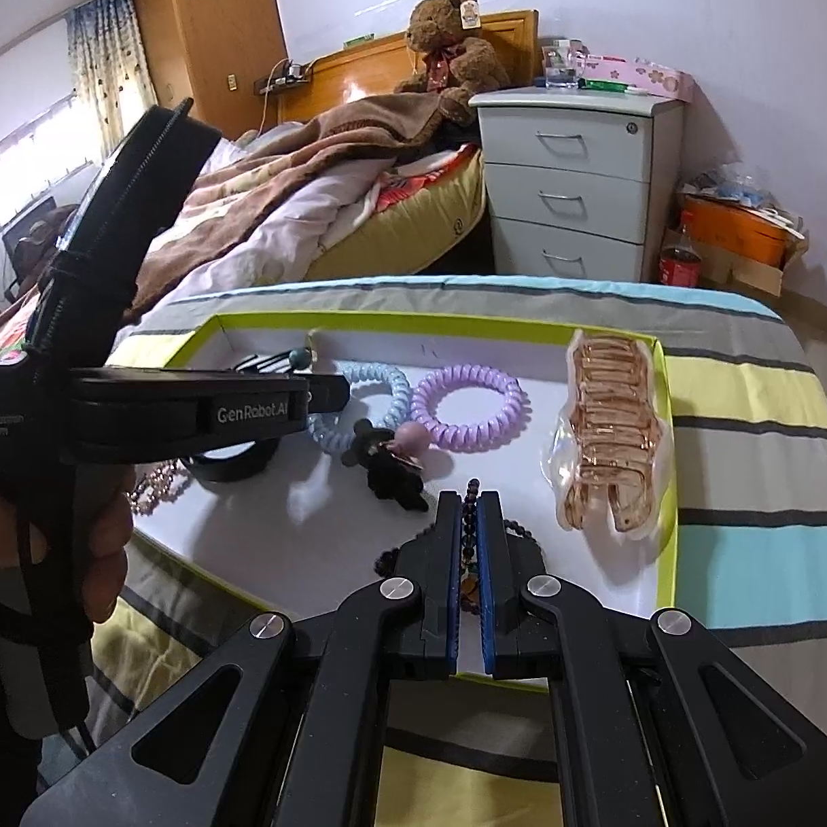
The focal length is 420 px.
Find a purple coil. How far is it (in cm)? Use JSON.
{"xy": [461, 438], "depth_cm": 18.2}
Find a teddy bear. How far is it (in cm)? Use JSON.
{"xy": [461, 64], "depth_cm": 78.2}
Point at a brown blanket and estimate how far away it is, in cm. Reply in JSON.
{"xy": [385, 126], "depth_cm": 85.1}
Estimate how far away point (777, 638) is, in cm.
10.3
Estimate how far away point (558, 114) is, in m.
0.675
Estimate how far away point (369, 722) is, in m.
0.046
